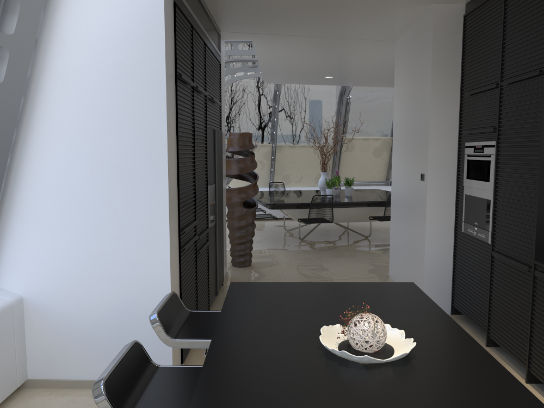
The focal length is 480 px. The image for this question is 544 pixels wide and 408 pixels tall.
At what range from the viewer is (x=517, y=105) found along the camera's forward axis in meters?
3.43

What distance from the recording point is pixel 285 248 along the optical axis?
7854mm

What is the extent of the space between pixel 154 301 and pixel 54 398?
0.88 m

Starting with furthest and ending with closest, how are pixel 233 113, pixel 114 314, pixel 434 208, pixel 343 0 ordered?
pixel 233 113, pixel 434 208, pixel 343 0, pixel 114 314

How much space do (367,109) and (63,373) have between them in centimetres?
952

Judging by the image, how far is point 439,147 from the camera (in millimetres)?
4512

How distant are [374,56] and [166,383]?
6032 mm

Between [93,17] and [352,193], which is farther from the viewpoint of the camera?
[352,193]

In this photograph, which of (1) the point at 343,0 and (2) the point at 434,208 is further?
(2) the point at 434,208

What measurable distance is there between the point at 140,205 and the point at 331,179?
232 inches

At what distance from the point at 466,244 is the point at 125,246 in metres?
2.96

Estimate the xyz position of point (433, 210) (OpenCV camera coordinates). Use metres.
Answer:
(1.54, 0.06, 4.58)

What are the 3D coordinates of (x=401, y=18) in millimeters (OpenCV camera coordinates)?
(1295, -1862, 4839)

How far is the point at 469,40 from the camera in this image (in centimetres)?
425

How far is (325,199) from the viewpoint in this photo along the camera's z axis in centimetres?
828

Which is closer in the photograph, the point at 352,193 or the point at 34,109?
the point at 34,109

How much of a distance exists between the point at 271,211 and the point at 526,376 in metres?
8.04

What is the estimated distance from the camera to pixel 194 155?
3.89 meters

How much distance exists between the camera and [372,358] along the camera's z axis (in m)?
1.58

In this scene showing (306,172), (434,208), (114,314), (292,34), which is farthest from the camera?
(306,172)

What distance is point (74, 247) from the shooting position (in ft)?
10.2

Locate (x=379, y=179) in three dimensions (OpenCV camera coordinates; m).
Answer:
(2.69, -0.61, 12.08)

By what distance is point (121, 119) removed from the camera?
119 inches
